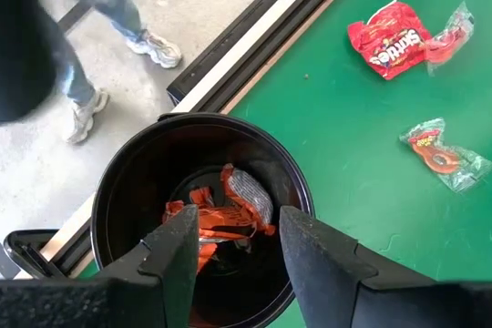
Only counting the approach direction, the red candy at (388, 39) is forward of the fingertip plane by 231 mm.
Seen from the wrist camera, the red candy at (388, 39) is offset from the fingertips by 169 mm right.
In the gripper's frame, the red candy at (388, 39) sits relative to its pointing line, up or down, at 76 mm up.
